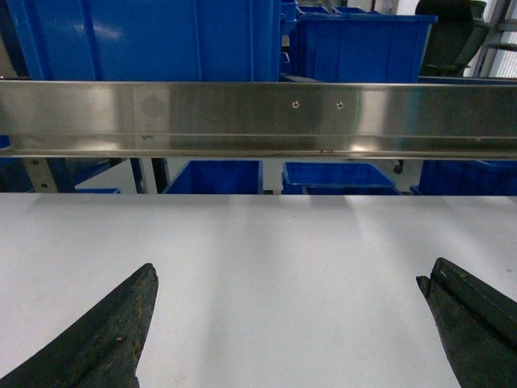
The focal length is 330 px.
Where does the blue crate located at (73, 40) sit, left or right, with respect to the gripper?
Answer:
left
Is the blue crate located at (73, 40) beyond where the jaws end up after a 80 cm advance along their pointing direction? Answer yes or no.
Answer:
no
Robot, how far up or down in your own frame do you need to shift to line up with the blue crate located at (73, 40) (centimetres)?
Answer:
3.8 up
